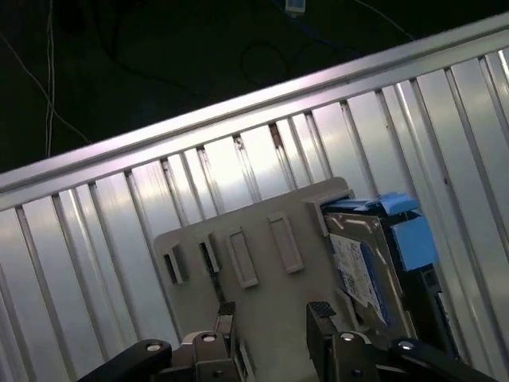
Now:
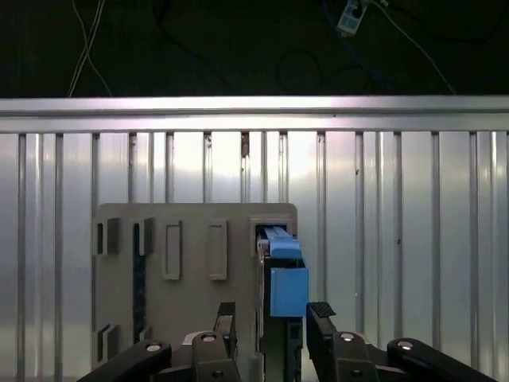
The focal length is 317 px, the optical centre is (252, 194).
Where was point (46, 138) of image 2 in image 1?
[79, 190]
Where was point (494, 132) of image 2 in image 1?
[500, 51]
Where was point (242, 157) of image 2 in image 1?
[277, 149]
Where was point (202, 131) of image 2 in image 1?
[230, 136]
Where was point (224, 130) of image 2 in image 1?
[251, 127]
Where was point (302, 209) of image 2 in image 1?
[350, 179]
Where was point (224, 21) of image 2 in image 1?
[176, 38]
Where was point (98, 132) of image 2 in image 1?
[129, 169]
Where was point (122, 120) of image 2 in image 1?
[149, 149]
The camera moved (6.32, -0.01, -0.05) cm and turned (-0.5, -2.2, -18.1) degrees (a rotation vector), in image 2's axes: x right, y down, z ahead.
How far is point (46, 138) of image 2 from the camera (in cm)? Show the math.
Same point in image 1: (79, 190)
Lens distortion: small
With the camera's turn undone = (79, 190) rotated by (0.5, 2.2, 18.1) degrees = (104, 137)
Disparity in x = 104 - 46 = 58 px
Pixels from centre = 104 - 252 = -148 px
Depth = (focal length * move right - pixels from centre * move ahead) / disparity = (317 * 6.32 - (-148) * (-0.05)) / 58 = (2003.44 - 7.4) / 58 = 1996.04 / 58 = 34.4 cm
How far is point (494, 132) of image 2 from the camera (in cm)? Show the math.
Same point in image 1: (500, 51)
Lens distortion: small
With the camera's turn undone = (500, 51) rotated by (0.5, 2.2, 18.1) degrees = (555, 132)
Disparity in x = 555 - 494 = 61 px
Pixels from centre = 555 - 252 = 303 px
Depth = (focal length * move right - pixels from centre * move ahead) / disparity = (317 * 6.32 - 303 * (-0.05)) / 61 = (2003.44 - (-15.15)) / 61 = 2018.59 / 61 = 33.1 cm
